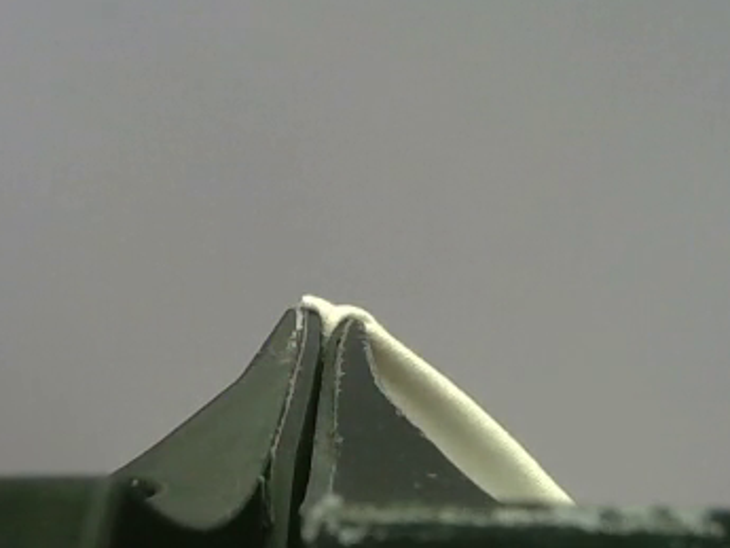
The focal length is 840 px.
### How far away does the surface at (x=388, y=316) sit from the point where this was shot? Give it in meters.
~0.702 meters

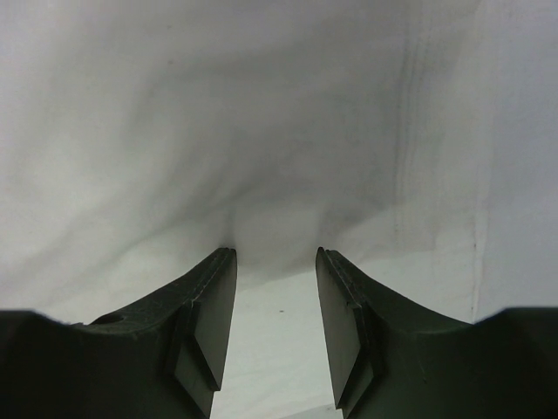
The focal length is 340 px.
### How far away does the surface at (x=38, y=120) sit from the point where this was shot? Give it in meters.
~0.107 meters

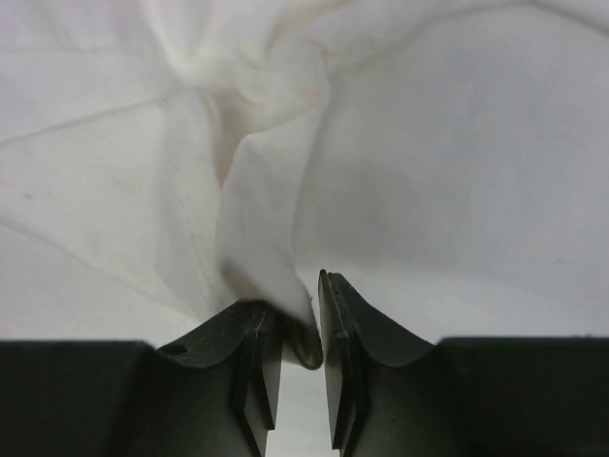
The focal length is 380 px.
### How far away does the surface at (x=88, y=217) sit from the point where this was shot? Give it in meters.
~0.177 meters

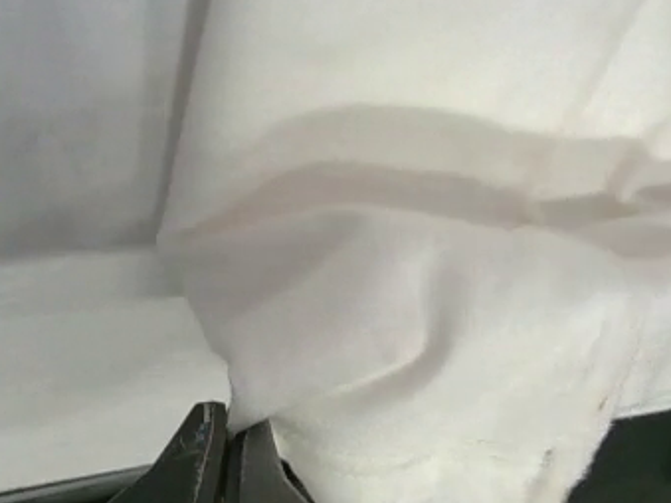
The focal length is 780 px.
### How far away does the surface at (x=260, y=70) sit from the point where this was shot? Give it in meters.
~0.153 meters

